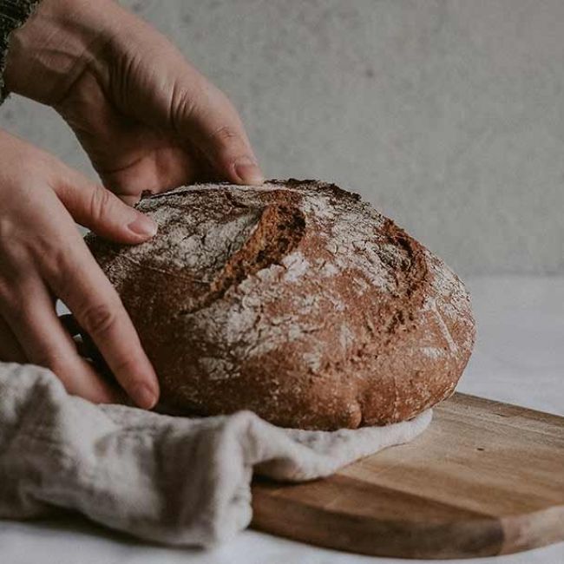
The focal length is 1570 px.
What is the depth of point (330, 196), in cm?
85.9
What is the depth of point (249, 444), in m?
0.686
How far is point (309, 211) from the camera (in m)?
0.819
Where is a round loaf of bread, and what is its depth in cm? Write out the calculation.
Pixel: (290, 306)
Edges: (89, 246), (469, 350)
Span in pixels = sqrt((469 - 89)^2 + (350 - 246)^2) = 394 px
Physical span ≈ 19.5 cm
Distance from the camera = focal length * physical span / span in pixels = 1570 * 19.5 / 394 = 77.7 cm
